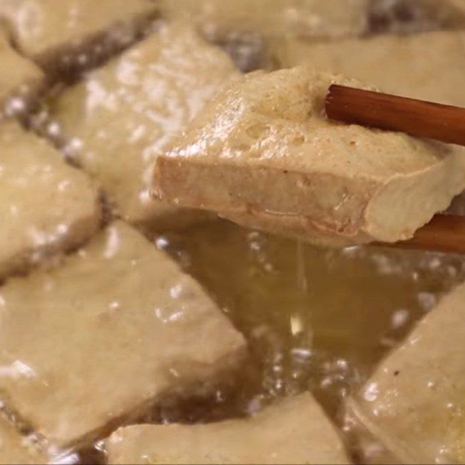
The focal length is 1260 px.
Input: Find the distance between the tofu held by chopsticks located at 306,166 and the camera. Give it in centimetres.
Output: 21.2
